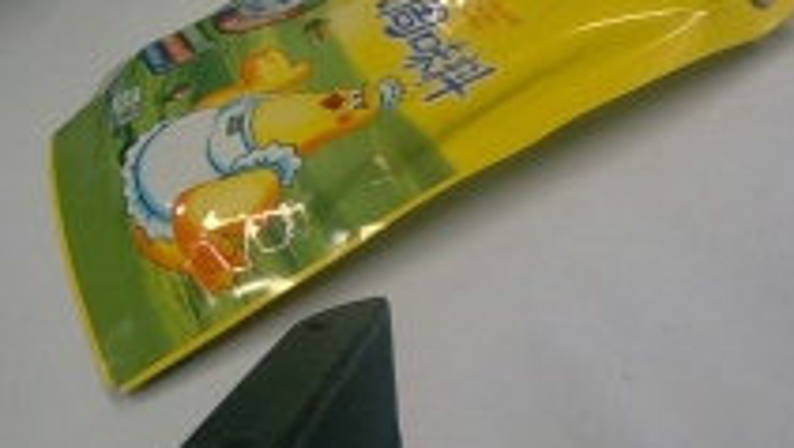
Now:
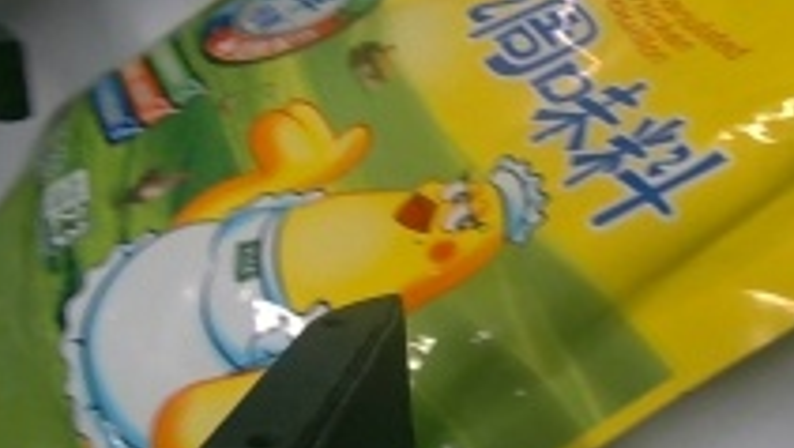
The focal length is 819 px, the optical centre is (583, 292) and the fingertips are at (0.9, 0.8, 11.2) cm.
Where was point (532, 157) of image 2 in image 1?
[401, 76]
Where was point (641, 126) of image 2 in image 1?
[460, 58]
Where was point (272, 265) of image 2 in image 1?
[248, 126]
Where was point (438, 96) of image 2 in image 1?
[353, 47]
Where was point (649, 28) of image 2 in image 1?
[477, 13]
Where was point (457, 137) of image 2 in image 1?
[361, 67]
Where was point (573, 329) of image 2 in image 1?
[408, 152]
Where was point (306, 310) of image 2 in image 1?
[265, 147]
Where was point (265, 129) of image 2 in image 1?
[250, 63]
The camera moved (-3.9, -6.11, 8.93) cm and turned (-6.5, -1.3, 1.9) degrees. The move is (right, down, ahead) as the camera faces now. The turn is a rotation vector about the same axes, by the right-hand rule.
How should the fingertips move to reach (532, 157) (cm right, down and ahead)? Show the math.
In image 1: (401, 76)
Lens distortion: small
Corrected for the turn = (401, 76) rotated by (6.5, 1.3, -1.9) degrees = (405, -19)
Parallax in y = -19 - 157 = -176 px
Pixels from centre = -19 - 292 = -311 px
Depth = (focal length · move down - pixels from centre · move ahead) / parallax = (819 · (-6.11) - (-311) · 8.93) / (-176) = (-5004.09 - (-2777.23)) / (-176) = -2226.86 / (-176) = 12.7 cm
Right of the camera = (x - centre x) · depth / focal length = (532 - 583) · 12.7 / 819 = -0.8 cm
Down from the camera = (y - centre y) · depth / focal length = (157 - 292) · 12.7 / 819 = -2.1 cm
From the fingertips = (right, down, depth) - fingertips = (-0.8, -2.1, 12.7) - (0.9, 0.8, 11.2) = (-1.7, -2.9, 1.5) cm
Would the fingertips close on that exact spot? no
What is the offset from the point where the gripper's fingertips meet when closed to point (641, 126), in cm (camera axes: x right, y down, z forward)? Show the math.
In image 1: (460, 58)
Lens distortion: small
Corrected for the turn = (460, 58) rotated by (6.5, 1.3, -1.9) degrees = (465, -41)
Parallax in x = 465 - 641 = -176 px
Pixels from centre = 465 - 583 = -118 px
Depth = (focal length · move right - pixels from centre · move ahead) / parallax = (819 · (-3.9) - (-118) · 8.93) / (-176) = (-3194.1 - (-1053.74)) / (-176) = -2140.36 / (-176) = 12.2 cm
Right of the camera = (x - centre x) · depth / focal length = (641 - 583) · 12.2 / 819 = 0.9 cm
Down from the camera = (y - centre y) · depth / focal length = (126 - 292) · 12.2 / 819 = -2.5 cm
From the fingertips = (right, down, depth) - fingertips = (0.9, -2.5, 12.2) - (0.9, 0.8, 11.2) = (0.0, -3.3, 1.0) cm
Would the fingertips close on that exact spot? no
